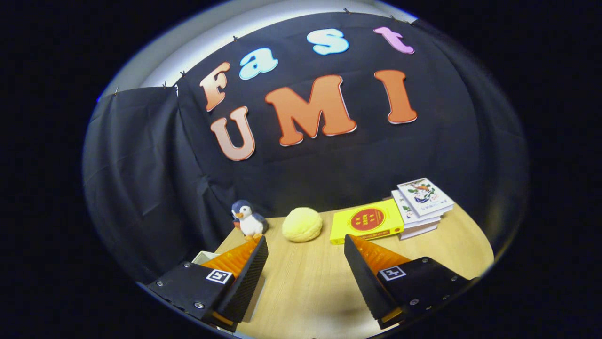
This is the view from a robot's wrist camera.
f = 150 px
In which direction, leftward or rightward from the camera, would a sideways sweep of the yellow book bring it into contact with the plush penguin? leftward
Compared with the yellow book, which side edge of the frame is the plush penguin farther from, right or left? right
